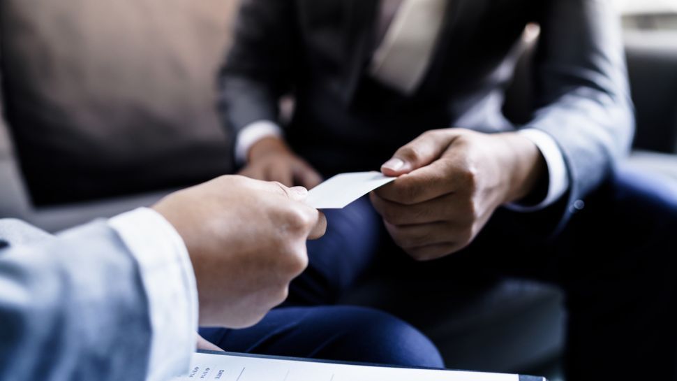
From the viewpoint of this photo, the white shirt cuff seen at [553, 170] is 496 mm away.
